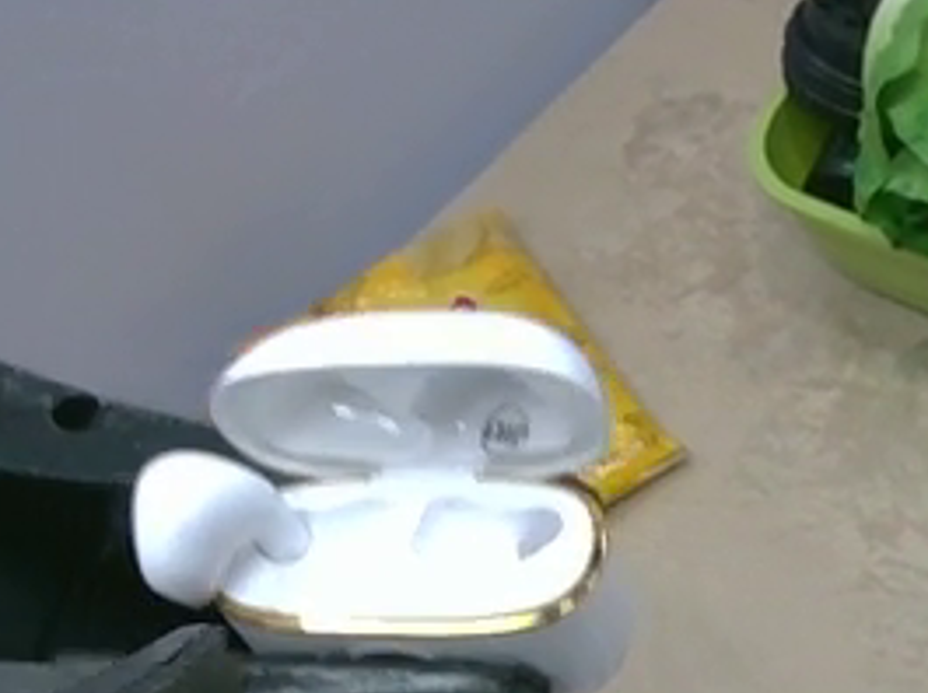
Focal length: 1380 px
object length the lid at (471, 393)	2.0 in
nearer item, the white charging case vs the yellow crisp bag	the white charging case
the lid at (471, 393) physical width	0.8 in
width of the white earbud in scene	0.7 in
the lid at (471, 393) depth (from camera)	6.7 in
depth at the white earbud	6.6 in
